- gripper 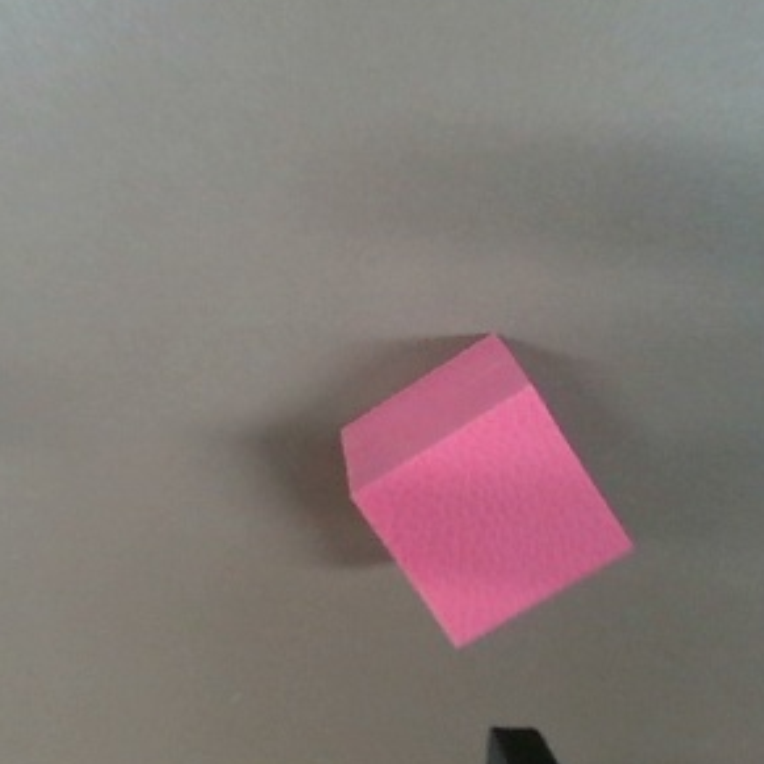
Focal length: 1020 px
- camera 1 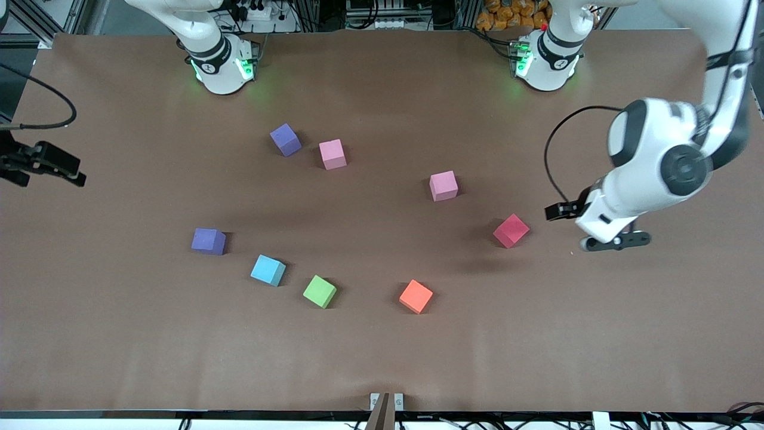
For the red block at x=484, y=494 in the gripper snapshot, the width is 6 centimetres.
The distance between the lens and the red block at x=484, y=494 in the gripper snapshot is 28 centimetres.
